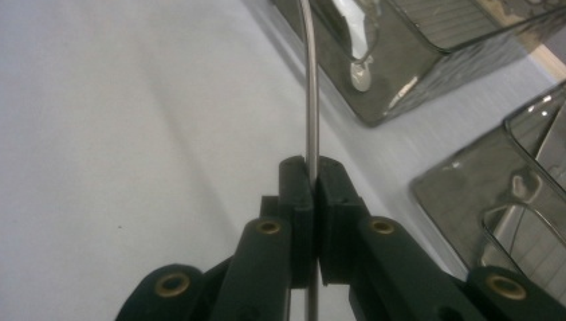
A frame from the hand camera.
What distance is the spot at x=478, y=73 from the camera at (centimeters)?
about 24.5cm
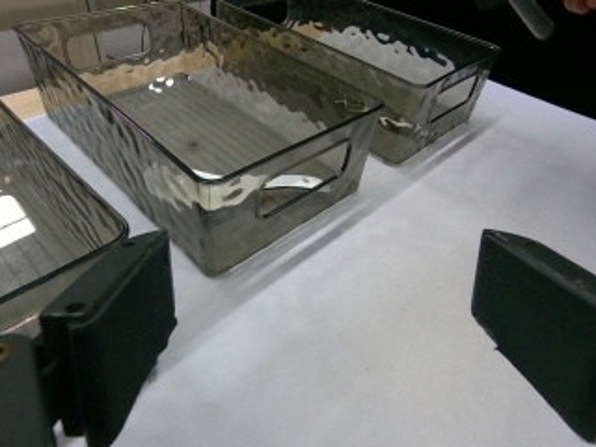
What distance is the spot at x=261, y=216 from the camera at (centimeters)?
about 24.6cm
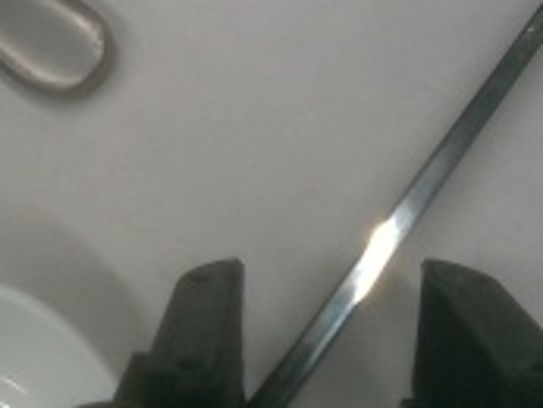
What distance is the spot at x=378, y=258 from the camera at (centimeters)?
about 11.7cm
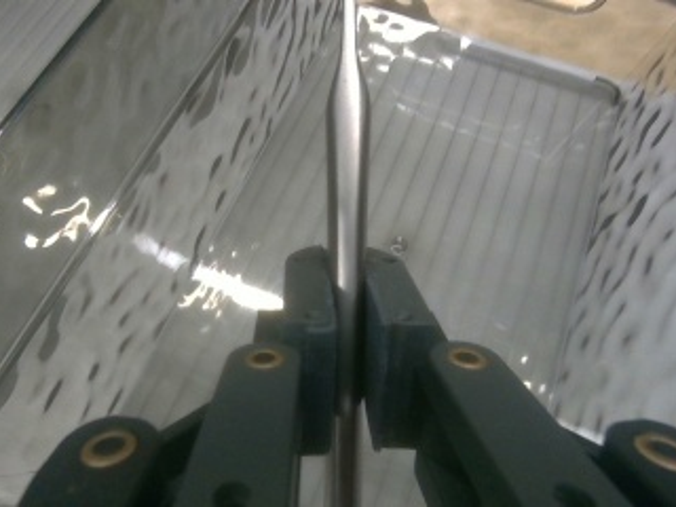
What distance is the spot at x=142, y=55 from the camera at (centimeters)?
about 17.2cm
